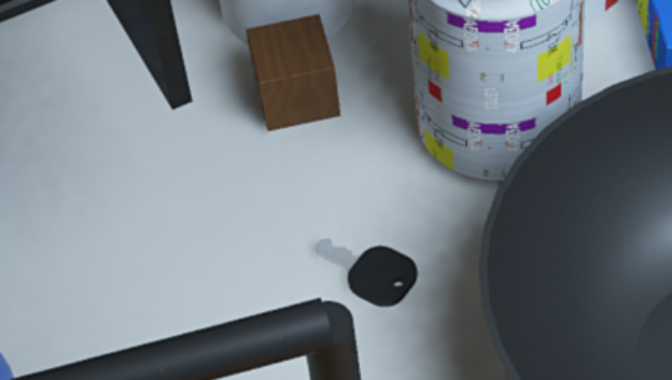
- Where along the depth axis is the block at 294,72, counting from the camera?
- 0.756m or so.
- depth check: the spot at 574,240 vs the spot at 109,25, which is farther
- The farther one is the spot at 109,25.
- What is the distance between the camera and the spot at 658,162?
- I'd estimate 0.714m.
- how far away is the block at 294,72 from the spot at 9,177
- Looks like 0.129m.
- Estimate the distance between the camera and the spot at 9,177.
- It's 0.776m away.
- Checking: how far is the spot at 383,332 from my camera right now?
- Somewhere near 0.712m.
